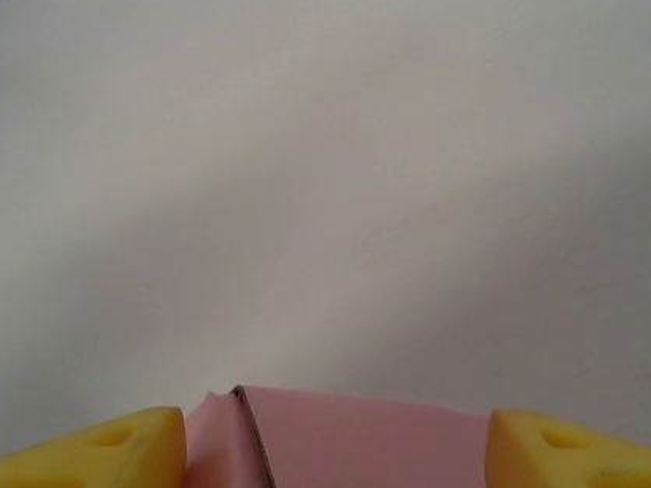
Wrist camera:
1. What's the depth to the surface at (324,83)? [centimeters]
26.0 cm
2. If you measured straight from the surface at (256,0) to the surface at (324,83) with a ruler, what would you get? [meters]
0.088 m
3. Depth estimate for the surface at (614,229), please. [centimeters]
16.2 cm
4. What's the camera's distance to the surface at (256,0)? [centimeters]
31.5 cm
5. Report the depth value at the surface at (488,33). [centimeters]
20.6 cm
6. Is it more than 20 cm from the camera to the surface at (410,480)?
no
